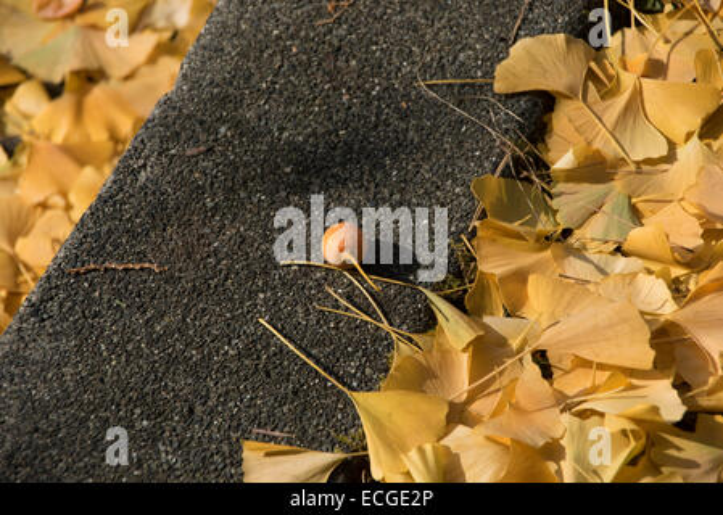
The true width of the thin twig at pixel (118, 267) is 4 mm.
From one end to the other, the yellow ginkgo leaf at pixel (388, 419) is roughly 104 mm.
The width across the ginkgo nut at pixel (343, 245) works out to 24 mm.
